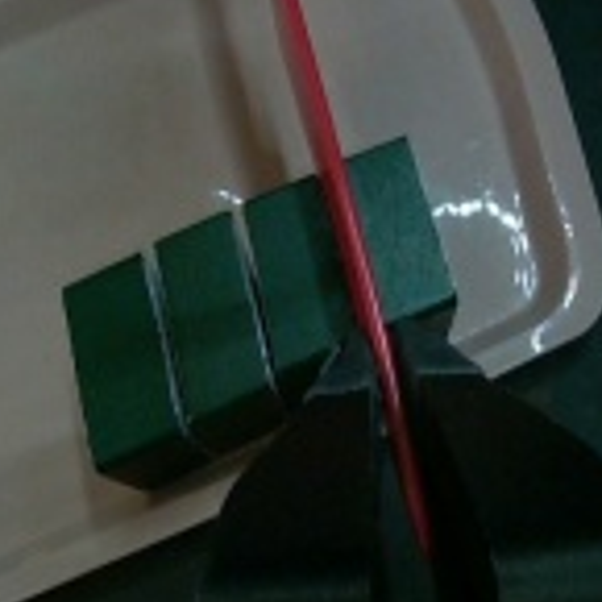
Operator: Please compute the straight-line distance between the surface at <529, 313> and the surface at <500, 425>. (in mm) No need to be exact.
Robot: 93 mm
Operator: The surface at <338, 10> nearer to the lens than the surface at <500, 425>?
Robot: No
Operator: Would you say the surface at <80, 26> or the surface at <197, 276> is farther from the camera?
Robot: The surface at <80, 26>
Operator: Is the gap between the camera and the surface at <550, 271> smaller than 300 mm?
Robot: Yes
